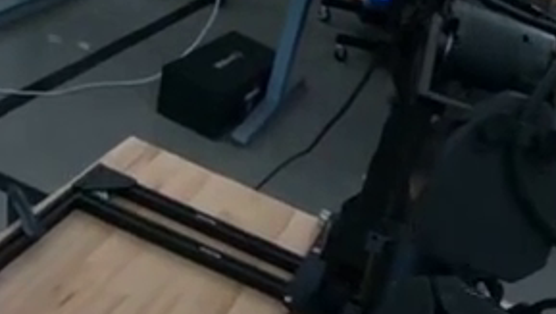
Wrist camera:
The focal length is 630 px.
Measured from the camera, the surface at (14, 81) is 265 cm away.
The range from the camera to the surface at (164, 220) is 89 cm.
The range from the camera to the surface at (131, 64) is 297 cm.
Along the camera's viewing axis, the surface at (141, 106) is 271 cm out.
